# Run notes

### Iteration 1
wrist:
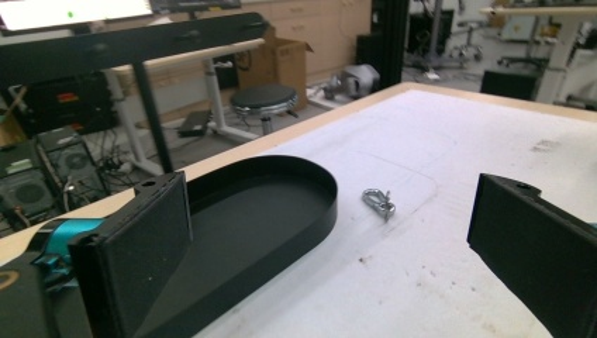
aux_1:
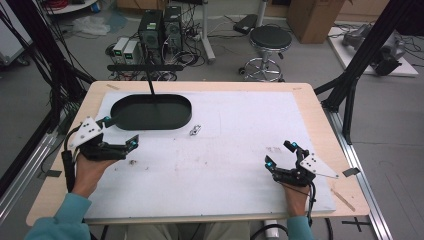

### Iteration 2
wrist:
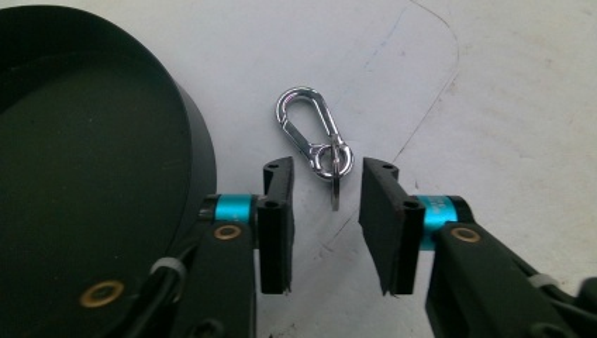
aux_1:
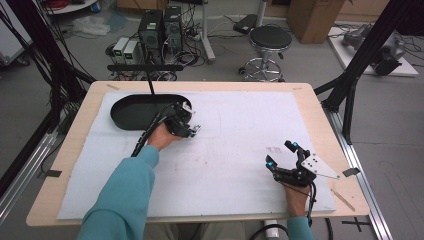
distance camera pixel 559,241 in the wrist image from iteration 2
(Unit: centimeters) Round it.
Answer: Estimated at 12 cm.
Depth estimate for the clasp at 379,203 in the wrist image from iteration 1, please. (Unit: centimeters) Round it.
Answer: Maybe 33 cm.
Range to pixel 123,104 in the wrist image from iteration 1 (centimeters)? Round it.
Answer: It's roughly 159 cm from the lens.
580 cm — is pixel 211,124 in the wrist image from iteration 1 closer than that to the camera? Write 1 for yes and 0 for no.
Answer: 1
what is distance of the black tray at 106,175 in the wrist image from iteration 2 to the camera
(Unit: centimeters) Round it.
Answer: Somewhere near 14 cm.
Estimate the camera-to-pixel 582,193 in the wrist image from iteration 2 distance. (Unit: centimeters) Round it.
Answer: 13 cm from the camera.
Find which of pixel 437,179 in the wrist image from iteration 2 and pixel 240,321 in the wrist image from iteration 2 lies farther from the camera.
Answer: It's pixel 437,179 in the wrist image from iteration 2.
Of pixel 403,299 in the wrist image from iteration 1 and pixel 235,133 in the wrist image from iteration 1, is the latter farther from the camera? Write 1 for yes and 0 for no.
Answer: 1
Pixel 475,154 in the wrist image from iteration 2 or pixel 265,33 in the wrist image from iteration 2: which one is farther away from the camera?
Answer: Pixel 265,33 in the wrist image from iteration 2, I'd say.
